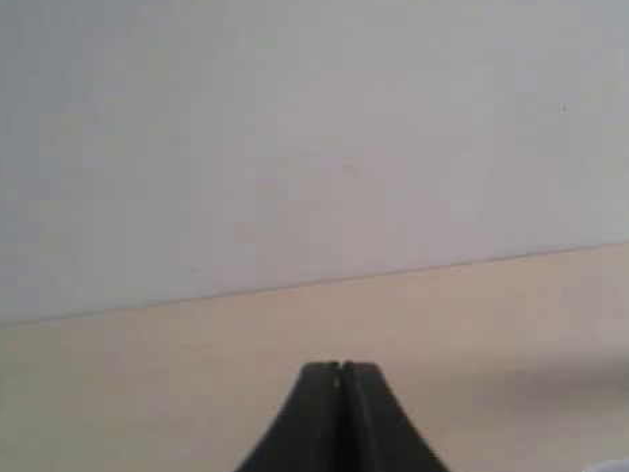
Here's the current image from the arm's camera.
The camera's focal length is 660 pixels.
- Q: distance between the point at [313, 48] and the point at [566, 161]? In cm, please.
= 28
- Along the viewing direction, how far away is the point at [566, 161]? In cm, please.
= 66
- Guess how far the point at [214, 279] is from the lens. In cm, please.
= 66
- The point at [514, 299] is how far from the camera? In cm, please.
= 61
